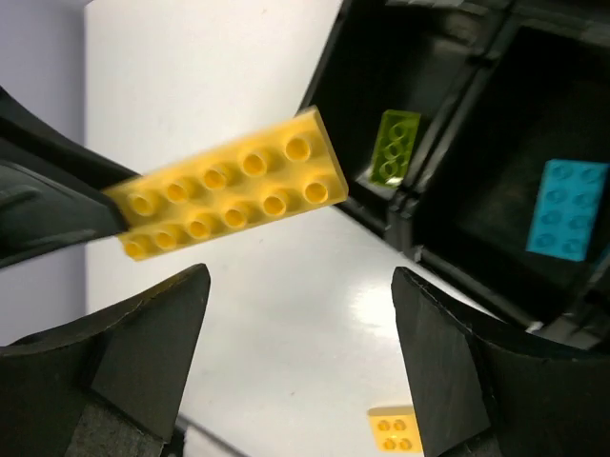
the yellow brick at pixel (272, 175) span across - 0.03 meters
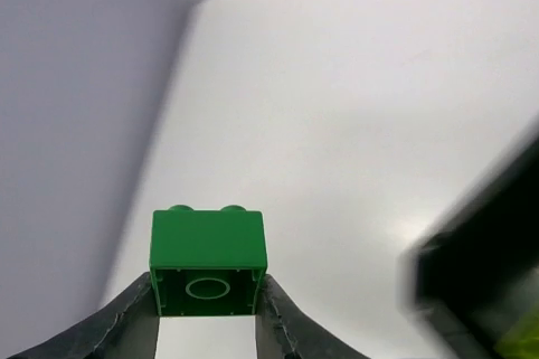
the green lego at pixel (208, 254) span across - 0.03 meters
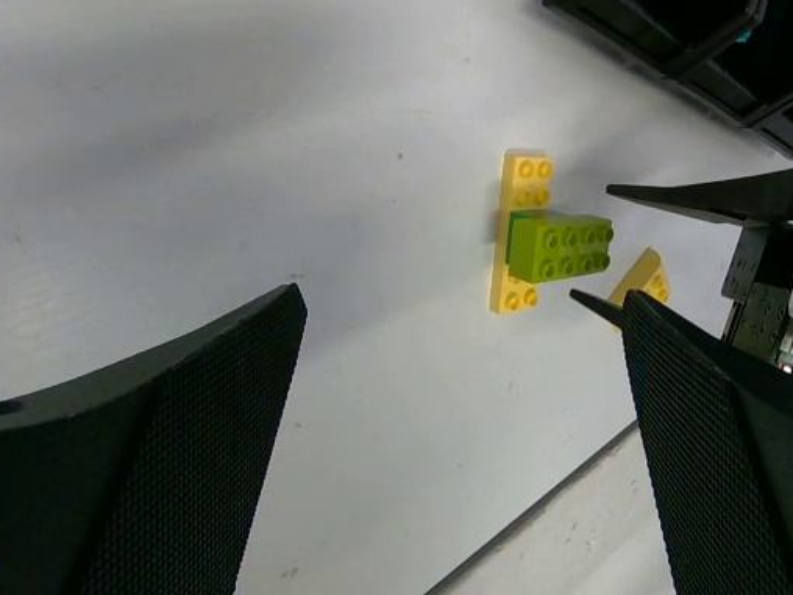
the lime-green brick at pixel (553, 244) span across - 0.04 meters
